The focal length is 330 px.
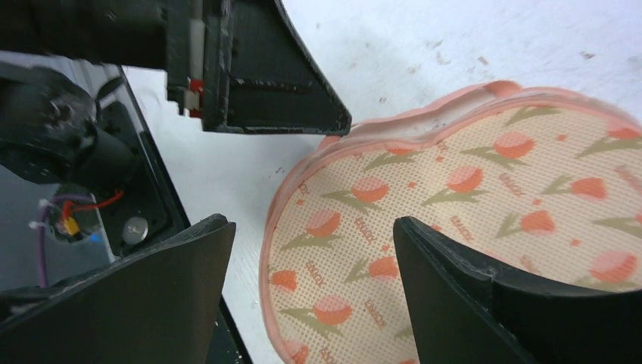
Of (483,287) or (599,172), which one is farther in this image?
(599,172)

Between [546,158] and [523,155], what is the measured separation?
0.016m

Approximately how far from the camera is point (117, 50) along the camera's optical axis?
0.165 metres

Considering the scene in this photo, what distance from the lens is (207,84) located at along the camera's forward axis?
0.146m

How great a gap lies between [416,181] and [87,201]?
35.7 cm

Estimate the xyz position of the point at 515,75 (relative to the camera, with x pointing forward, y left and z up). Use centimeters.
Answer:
(32.0, -19.4, 10.4)

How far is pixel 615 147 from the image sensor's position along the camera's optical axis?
237 mm

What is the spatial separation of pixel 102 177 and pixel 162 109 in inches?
4.46

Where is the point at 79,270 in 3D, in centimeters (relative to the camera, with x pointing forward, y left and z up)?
(34.9, 25.6, -9.5)

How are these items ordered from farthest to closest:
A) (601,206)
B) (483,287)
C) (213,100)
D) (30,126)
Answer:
(30,126) → (601,206) → (213,100) → (483,287)

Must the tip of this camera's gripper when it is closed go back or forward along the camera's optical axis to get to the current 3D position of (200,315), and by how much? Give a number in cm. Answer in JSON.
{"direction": "back", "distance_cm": 3.7}

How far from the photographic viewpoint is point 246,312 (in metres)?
0.297

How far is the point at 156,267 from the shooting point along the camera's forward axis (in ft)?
0.279

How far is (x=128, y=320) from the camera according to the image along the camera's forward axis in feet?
0.228

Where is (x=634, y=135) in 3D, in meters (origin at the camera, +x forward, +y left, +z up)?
(0.235, -0.229, 0.033)

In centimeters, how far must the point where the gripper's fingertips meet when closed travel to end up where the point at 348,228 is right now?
12.5

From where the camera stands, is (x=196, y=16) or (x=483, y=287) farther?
(x=196, y=16)

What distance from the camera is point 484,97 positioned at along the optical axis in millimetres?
320

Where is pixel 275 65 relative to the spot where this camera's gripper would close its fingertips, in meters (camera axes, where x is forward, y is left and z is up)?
(0.016, 0.019, 0.076)

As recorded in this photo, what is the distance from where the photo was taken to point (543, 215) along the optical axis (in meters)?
0.242

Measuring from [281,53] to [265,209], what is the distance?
0.192m

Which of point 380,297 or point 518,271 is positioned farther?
point 380,297

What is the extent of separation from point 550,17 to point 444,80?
0.128 meters

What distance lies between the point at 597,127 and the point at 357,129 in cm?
19.4

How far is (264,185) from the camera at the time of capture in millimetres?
338

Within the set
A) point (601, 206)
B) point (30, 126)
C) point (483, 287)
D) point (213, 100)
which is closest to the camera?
point (483, 287)

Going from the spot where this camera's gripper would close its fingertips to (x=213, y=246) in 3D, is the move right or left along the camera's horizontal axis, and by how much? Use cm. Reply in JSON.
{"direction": "left", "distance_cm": 3.7}
